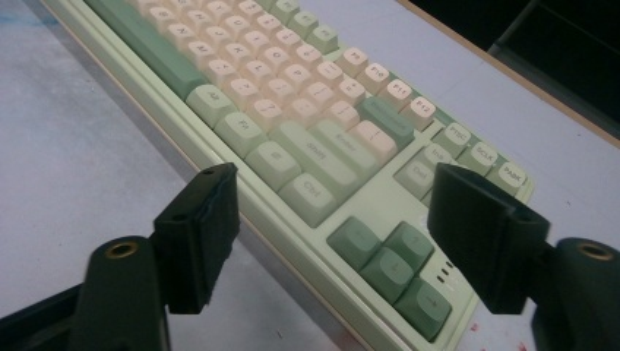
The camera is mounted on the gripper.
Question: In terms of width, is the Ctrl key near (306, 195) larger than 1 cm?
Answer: Yes

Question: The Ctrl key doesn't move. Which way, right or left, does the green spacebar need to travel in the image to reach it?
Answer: Right

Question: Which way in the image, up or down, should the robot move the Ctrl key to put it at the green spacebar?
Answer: Up

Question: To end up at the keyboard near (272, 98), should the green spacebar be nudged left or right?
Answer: Right

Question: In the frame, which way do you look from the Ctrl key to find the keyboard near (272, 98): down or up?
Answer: Up

